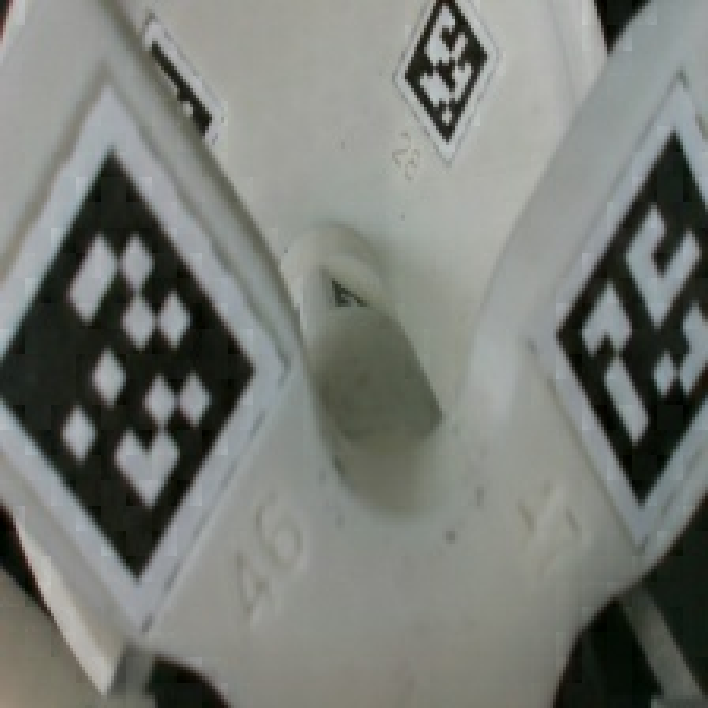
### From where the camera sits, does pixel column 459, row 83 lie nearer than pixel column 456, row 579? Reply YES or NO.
NO

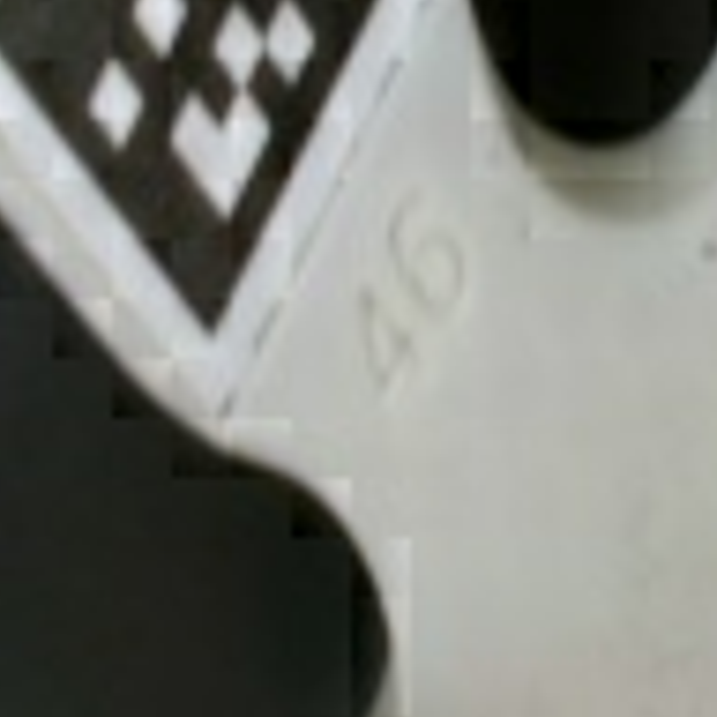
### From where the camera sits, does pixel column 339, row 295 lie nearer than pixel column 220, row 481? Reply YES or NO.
YES

